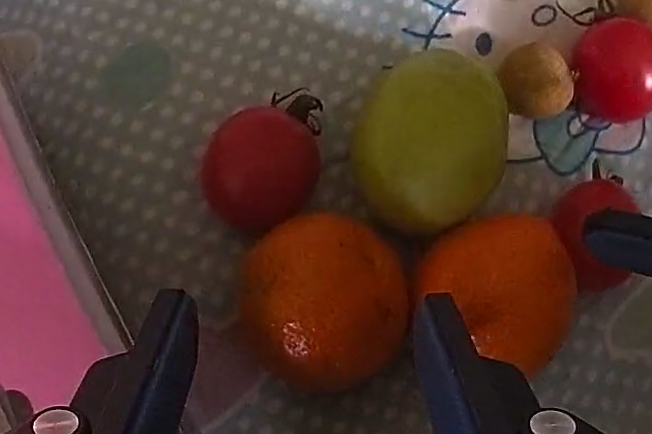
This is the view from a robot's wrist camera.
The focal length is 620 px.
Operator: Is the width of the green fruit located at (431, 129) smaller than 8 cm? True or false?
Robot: true
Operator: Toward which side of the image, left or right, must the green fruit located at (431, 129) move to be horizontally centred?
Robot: left
